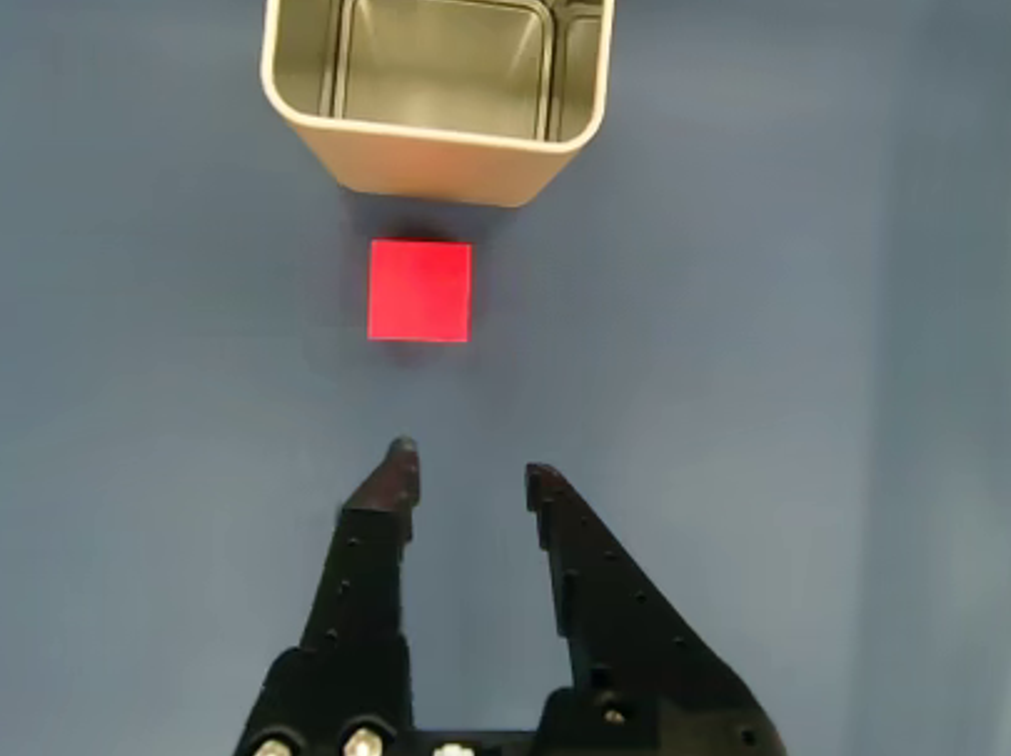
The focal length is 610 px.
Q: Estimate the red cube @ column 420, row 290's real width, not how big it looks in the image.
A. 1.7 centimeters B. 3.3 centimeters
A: B.
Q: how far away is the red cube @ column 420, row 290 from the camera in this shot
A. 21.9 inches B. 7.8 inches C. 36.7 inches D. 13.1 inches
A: B.
